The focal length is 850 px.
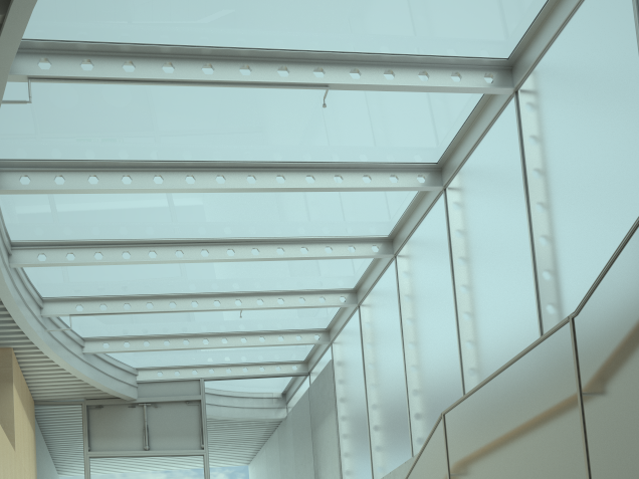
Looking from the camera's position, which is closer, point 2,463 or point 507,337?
point 507,337

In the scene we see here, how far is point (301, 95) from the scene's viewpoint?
825cm

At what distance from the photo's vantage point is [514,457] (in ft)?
13.3

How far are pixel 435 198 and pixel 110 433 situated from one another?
24.8 ft

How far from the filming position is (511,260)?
7918 millimetres

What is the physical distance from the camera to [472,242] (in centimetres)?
882

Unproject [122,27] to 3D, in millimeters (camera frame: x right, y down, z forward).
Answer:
(-1424, -1435, 7161)

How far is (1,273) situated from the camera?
9.42 meters

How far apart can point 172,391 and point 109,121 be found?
7655mm

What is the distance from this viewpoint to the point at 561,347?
3.74 metres

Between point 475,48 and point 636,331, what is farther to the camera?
point 475,48

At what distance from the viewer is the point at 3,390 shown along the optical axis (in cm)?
1147

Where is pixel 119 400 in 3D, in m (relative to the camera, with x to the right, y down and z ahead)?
(-3.43, 2.63, 14.68)

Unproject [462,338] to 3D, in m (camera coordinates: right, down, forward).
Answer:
(1.46, 0.96, 8.85)

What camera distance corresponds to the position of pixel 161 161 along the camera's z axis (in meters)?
8.91

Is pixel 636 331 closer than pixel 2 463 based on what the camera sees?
Yes

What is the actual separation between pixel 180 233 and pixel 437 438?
591 centimetres

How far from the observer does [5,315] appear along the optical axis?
423 inches

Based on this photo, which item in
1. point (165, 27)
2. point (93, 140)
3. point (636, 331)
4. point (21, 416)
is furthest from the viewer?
point (21, 416)

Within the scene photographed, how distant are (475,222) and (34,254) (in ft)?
16.0

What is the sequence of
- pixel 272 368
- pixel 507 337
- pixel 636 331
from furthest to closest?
pixel 272 368, pixel 507 337, pixel 636 331

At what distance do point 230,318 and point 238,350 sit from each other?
5.39 feet

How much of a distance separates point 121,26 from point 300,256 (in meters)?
4.23
